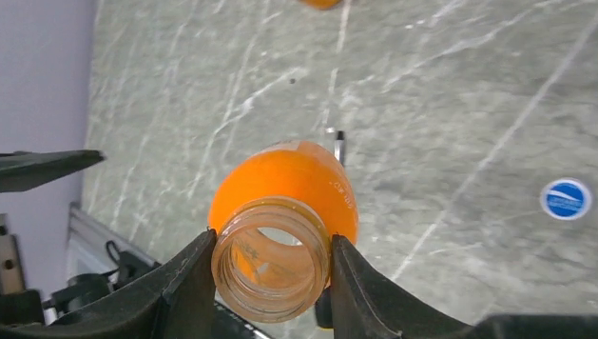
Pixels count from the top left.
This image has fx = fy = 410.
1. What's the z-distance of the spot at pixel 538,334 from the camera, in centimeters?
The spot at pixel 538,334 is at a depth of 3 cm.
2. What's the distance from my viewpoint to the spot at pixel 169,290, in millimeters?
Relative to the camera, the spot at pixel 169,290 sits at a depth of 88 mm.
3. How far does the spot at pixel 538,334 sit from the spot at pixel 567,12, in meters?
The spot at pixel 567,12 and the spot at pixel 538,334 sit about 0.35 m from each other.
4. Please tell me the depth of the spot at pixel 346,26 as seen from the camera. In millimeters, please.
From the lens, the spot at pixel 346,26 is about 415 mm away.
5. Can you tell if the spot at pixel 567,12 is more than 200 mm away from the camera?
yes
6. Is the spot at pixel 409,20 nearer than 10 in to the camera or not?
no
